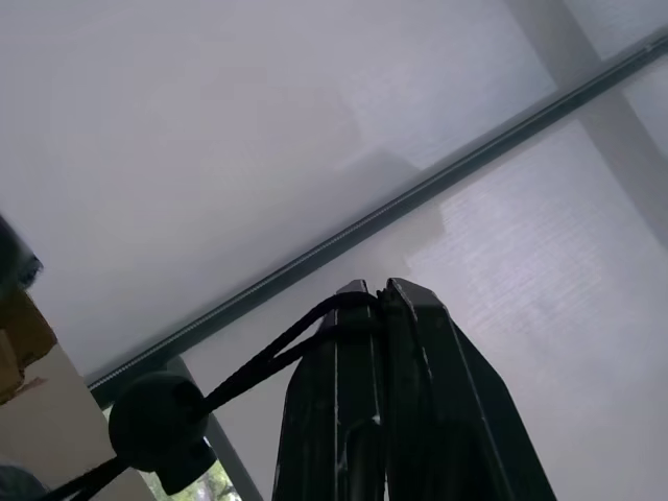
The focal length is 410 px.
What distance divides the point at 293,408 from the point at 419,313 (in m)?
0.029

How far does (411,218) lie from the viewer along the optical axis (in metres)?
0.669

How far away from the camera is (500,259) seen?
0.680 meters

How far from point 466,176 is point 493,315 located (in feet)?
0.765

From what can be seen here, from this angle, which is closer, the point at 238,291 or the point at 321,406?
the point at 321,406

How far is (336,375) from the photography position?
0.068 meters

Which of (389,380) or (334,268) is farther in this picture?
(334,268)

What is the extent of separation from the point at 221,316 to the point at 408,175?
37.5 cm

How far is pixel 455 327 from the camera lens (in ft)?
0.252

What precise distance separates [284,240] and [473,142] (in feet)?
1.205

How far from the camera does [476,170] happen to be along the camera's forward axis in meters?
0.694

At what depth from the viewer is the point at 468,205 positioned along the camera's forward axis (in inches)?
26.95

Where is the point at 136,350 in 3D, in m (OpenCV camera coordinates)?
(-0.287, 0.145, 0.597)

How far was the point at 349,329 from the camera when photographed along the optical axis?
0.075 meters

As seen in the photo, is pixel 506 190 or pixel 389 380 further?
pixel 506 190

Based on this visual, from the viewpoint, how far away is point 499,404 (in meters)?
0.065

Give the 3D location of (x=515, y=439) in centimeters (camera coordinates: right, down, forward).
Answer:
(2.7, 2.8, 6.1)

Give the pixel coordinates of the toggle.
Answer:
(157, 428)
